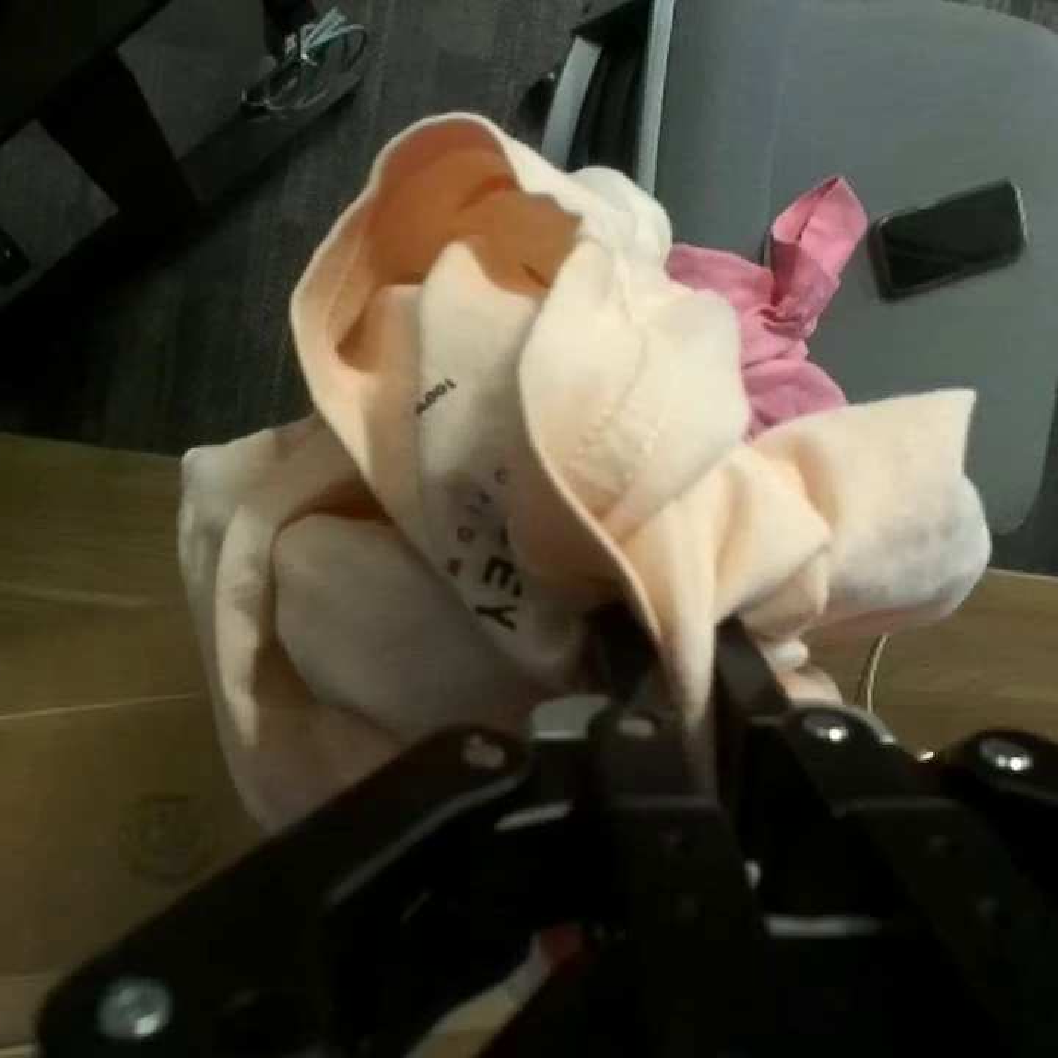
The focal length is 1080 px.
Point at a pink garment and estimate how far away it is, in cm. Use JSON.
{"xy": [781, 296], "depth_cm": 50.4}
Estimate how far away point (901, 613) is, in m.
0.181
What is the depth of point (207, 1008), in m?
0.084
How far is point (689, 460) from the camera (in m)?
0.162
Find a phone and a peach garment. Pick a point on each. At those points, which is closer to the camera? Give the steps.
Phone: pixel (949, 240), depth ≈ 104.1 cm
Peach garment: pixel (519, 479), depth ≈ 16.1 cm
Depths: 16.1 < 104.1
Closer: peach garment
